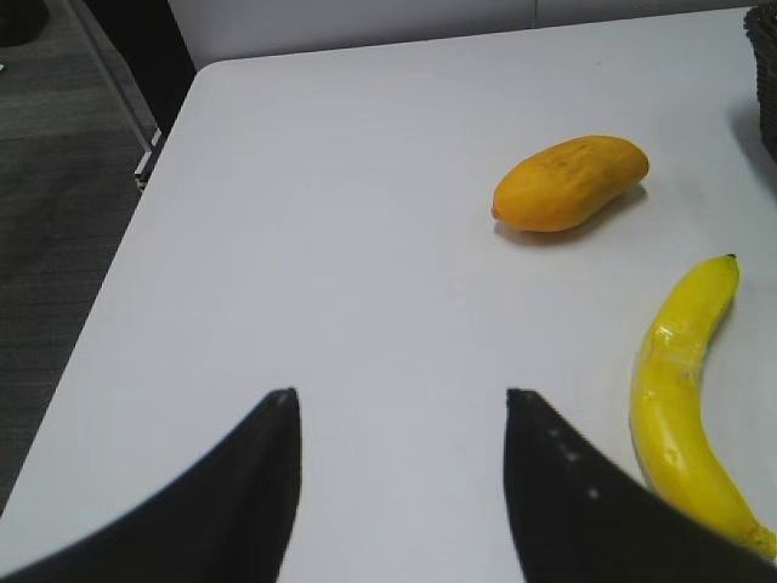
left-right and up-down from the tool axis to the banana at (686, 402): Right 6.1 inches / down 4.2 inches.
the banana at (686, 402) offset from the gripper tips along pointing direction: 7.1 inches.
